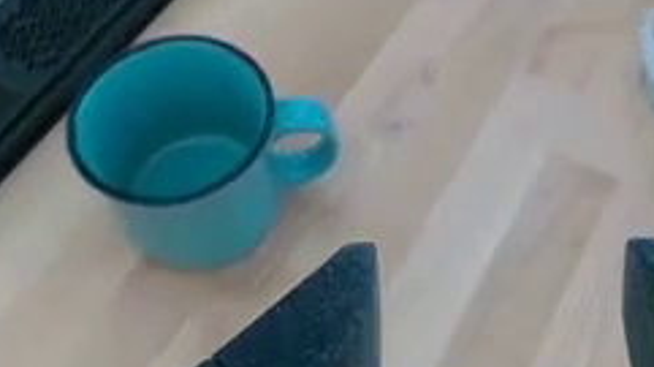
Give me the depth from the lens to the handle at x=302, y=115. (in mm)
504

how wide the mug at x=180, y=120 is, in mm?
129

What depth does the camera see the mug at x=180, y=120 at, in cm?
53.4

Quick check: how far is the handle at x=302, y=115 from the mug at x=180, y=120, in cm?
8.4

